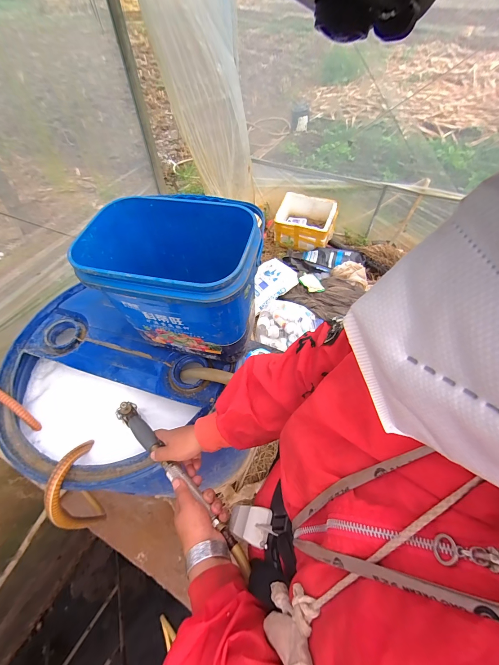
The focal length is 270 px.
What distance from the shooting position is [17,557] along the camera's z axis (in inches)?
48.80

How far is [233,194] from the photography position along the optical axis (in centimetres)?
242.2

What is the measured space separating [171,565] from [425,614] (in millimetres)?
1321

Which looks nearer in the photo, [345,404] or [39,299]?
[345,404]

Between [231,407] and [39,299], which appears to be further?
[39,299]

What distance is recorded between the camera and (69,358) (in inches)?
26.86

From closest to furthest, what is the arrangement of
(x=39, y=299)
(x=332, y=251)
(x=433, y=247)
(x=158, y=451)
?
(x=433, y=247) → (x=158, y=451) → (x=39, y=299) → (x=332, y=251)

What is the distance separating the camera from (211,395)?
1.964ft

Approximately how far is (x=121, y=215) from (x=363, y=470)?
0.558 m

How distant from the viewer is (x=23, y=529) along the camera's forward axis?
188.4cm

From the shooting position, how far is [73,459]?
0.529 metres

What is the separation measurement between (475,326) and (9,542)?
2781 millimetres

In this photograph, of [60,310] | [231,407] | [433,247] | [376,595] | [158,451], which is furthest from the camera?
[60,310]

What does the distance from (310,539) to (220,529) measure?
207 millimetres

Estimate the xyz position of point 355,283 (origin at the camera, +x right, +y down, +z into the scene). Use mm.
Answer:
(802, -368, 2060)

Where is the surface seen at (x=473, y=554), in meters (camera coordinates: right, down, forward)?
(0.113, 0.112, 0.138)

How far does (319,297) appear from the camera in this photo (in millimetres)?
1947

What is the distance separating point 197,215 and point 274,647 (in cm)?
57.8

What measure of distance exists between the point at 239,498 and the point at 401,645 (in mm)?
1230

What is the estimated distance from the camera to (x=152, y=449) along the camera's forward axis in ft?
1.616

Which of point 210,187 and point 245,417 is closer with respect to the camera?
point 245,417

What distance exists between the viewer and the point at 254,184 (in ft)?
8.486

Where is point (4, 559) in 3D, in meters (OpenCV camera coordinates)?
(-1.662, 1.540, 1.851)
